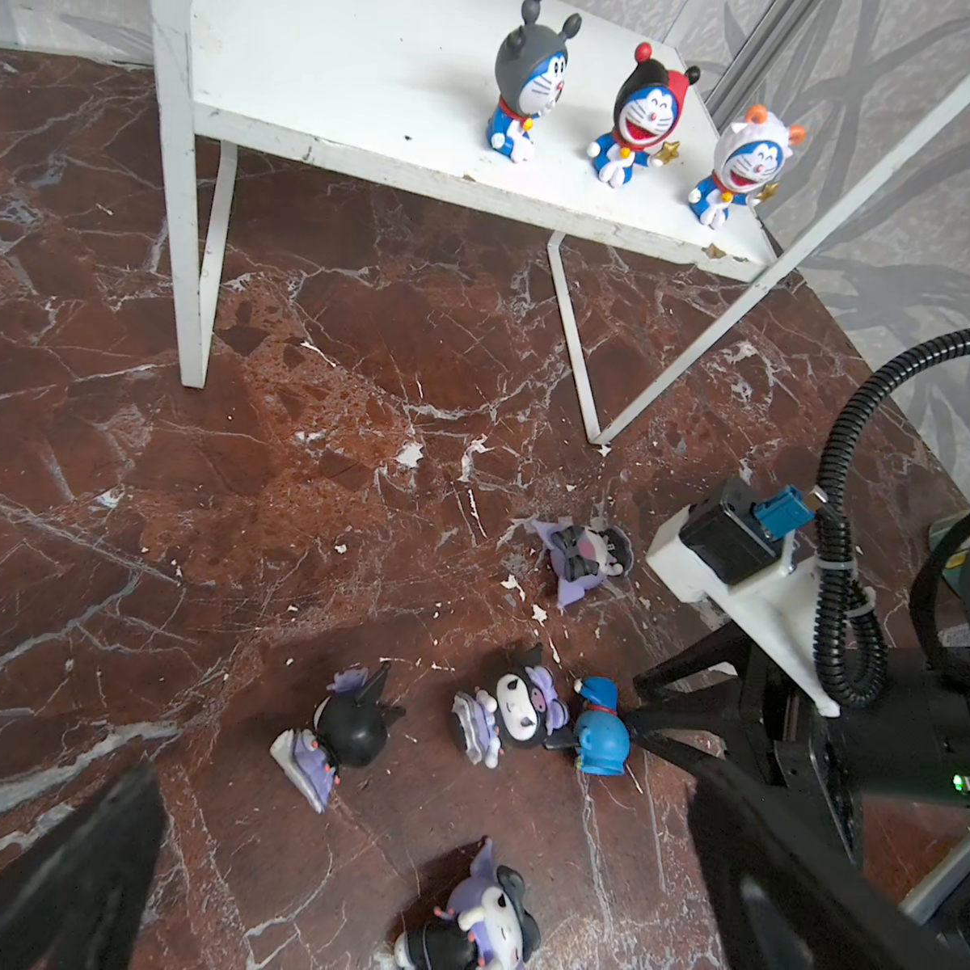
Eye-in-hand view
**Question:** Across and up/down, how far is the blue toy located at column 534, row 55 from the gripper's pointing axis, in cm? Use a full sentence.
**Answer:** The sideways and vertical offset from the gripper's axis to the blue toy located at column 534, row 55 is 4.5 centimeters to the right and 13.2 centimeters up.

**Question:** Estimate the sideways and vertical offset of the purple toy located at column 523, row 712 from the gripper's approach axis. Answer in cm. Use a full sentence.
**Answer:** The in-plane displacement from the gripper axis to the purple toy located at column 523, row 712 amounts to 5.1 centimeters to the right and 13.1 centimeters down.

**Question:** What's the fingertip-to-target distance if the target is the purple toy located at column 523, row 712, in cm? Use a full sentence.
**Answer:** The Euclidean distance from the gripper fingertips to the purple toy located at column 523, row 712 is 19.4 centimeters.

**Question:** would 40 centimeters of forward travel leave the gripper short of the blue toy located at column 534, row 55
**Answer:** nope

